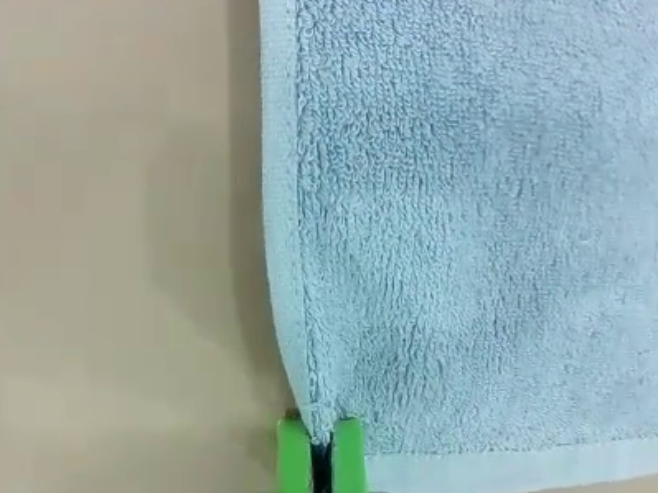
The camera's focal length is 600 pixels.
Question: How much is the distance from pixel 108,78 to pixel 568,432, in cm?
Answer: 15.1 cm

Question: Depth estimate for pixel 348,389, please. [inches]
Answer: 5.6 in

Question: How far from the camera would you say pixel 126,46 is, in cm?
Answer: 12.2 cm

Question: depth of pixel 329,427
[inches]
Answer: 5.5 in

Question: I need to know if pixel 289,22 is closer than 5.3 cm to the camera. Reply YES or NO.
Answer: NO

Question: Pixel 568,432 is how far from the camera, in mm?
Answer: 155 mm

